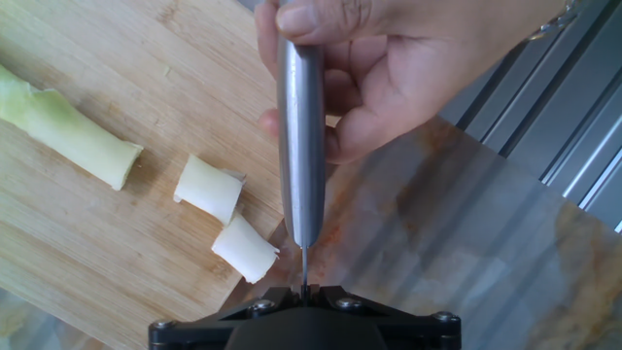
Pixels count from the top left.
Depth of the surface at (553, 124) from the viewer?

About 33.5 centimetres.

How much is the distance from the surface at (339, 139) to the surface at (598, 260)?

About 28.1 centimetres.

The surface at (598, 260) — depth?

About 35.4 centimetres.

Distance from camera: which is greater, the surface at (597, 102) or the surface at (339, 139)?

The surface at (597, 102).

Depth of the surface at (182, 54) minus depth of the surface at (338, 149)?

About 7.7 centimetres.

